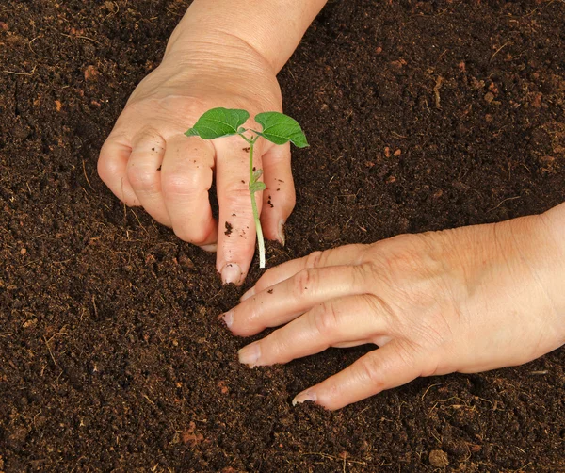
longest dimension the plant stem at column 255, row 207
about 7.4cm

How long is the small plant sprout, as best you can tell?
about 8.5cm

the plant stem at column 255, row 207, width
about 0.3cm

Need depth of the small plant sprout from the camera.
about 54.6cm

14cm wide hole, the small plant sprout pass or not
yes

